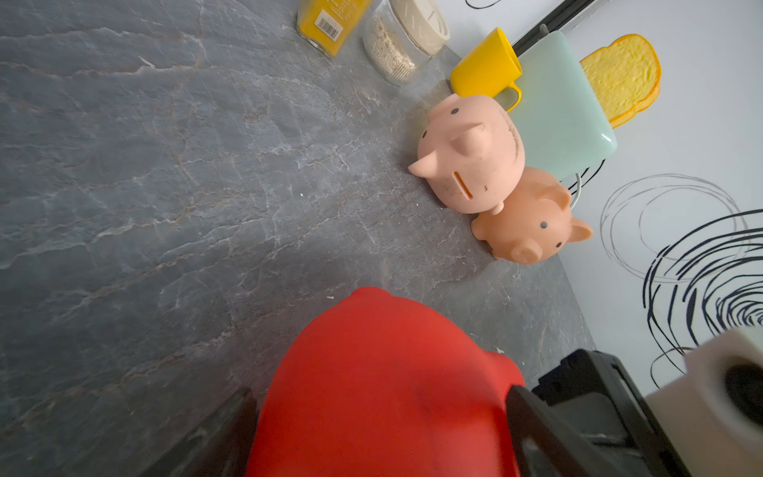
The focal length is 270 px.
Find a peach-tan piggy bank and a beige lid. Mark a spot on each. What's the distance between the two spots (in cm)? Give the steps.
Peach-tan piggy bank: pixel (470, 163), depth ≈ 25.3 cm
Beige lid: pixel (419, 15), depth ≈ 27.2 cm
Offset across the image ≈ 15.3 cm
Depth offset = 27.2 − 25.3 = 1.9 cm
Distance = √(offset across the image² + depth offset²) = √(15.3² + 1.9²) = 15.4 cm
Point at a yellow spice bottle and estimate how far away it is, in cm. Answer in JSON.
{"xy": [327, 18], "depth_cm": 23.5}
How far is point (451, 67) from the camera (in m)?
0.524
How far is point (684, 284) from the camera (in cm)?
51.8
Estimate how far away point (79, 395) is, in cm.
9.8
